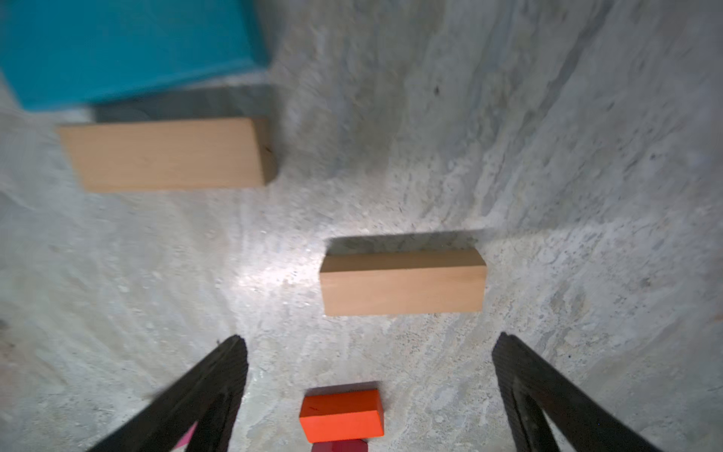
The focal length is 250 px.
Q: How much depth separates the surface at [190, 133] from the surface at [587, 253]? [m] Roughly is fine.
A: roughly 0.03 m
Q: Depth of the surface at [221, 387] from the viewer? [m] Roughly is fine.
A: roughly 0.08 m
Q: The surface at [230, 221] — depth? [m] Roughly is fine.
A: roughly 0.12 m
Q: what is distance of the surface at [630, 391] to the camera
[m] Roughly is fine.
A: roughly 0.16 m
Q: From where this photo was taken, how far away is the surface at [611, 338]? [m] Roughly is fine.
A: roughly 0.15 m
